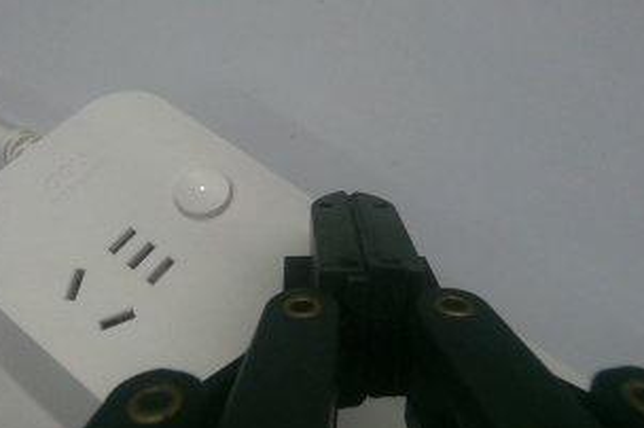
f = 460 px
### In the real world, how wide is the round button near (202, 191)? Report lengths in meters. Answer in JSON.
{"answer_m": 0.014}

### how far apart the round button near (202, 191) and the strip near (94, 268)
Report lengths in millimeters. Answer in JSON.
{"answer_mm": 31}

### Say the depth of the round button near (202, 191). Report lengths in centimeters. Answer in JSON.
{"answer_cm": 11.8}

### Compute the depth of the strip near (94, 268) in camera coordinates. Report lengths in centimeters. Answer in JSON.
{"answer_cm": 10.8}

